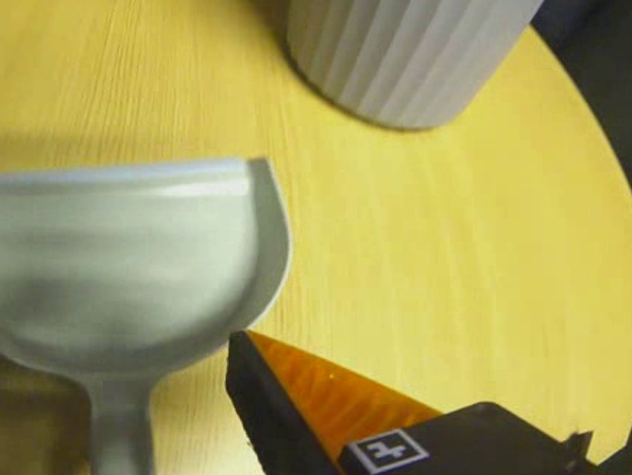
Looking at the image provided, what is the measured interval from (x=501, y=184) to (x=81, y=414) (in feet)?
1.13

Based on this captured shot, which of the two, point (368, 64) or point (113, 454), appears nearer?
point (113, 454)

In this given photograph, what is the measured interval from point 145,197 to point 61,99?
122mm

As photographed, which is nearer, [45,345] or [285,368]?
[285,368]

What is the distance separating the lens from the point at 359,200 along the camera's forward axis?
313 millimetres

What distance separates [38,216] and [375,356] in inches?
8.47

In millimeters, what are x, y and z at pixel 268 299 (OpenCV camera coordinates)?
(-23, 35, 235)

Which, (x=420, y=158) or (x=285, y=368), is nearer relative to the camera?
(x=285, y=368)

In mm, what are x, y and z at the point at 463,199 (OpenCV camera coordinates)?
(116, -26, 345)

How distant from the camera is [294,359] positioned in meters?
0.15

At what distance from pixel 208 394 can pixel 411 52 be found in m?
0.25

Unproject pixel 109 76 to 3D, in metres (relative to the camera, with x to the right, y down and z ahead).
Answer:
(-0.149, -0.137, 0.299)

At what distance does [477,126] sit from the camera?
15.40 inches

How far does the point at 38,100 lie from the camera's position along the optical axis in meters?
0.27

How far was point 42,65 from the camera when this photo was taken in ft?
0.93

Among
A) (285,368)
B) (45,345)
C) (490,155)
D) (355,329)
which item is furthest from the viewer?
(490,155)

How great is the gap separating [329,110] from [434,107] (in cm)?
8.3

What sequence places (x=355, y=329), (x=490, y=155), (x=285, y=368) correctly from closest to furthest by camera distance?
(x=285, y=368) < (x=355, y=329) < (x=490, y=155)

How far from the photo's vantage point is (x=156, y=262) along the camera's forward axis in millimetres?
239

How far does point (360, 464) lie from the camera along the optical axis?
90 mm

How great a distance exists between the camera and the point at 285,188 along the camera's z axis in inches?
11.81

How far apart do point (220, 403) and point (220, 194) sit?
0.13m

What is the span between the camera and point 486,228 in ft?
1.12
